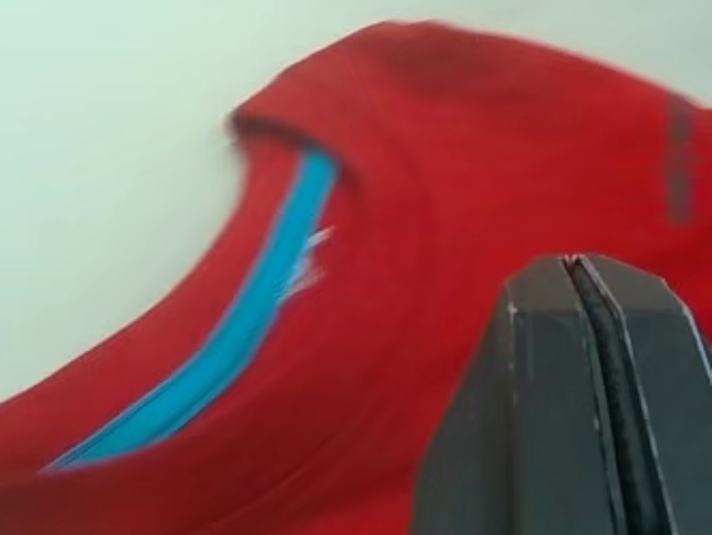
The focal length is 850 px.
estimated 3D distance, the spot at (505, 377) to the spot at (356, 127) ... 0.164 meters.
farther from lens, the spot at (375, 367) or the spot at (356, 127) ... The spot at (356, 127).
camera-to-spot at (266, 364) distance ... 0.174 meters.
the spot at (291, 200)-the spot at (375, 375) closer to camera ... The spot at (375, 375).
depth order the spot at (505, 377) vs the spot at (516, 221) - farther ... The spot at (516, 221).
the spot at (516, 221)–the spot at (266, 364) distance ... 0.068 meters.
